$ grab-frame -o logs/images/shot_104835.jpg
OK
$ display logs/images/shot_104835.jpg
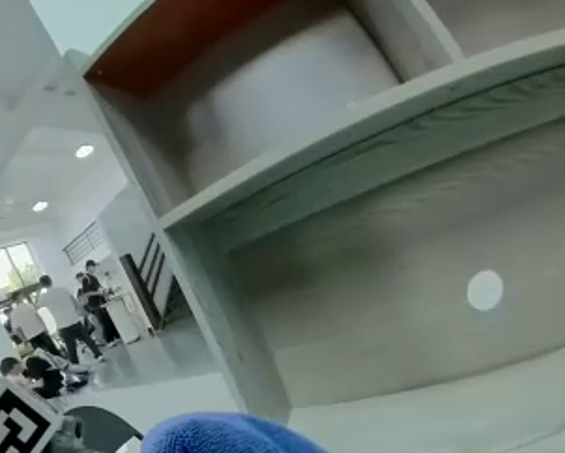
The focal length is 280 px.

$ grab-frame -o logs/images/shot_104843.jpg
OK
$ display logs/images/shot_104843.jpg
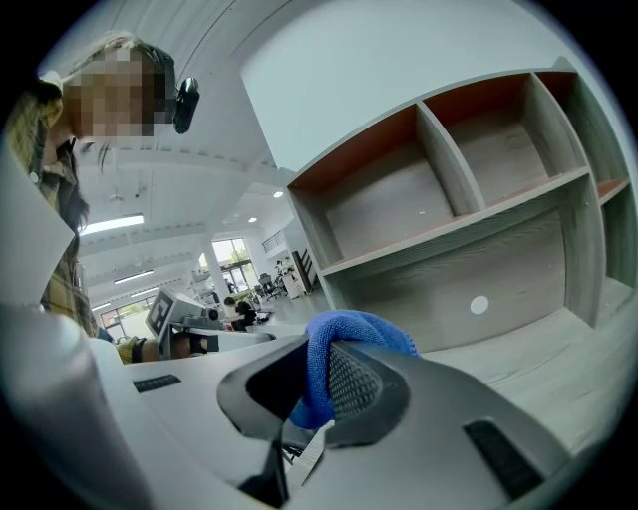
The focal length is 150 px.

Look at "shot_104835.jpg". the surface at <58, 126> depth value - 1974 millimetres
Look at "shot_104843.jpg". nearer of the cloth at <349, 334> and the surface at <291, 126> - The cloth at <349, 334>
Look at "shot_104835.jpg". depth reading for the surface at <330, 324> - 399 millimetres
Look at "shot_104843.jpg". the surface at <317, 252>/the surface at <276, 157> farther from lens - The surface at <276, 157>
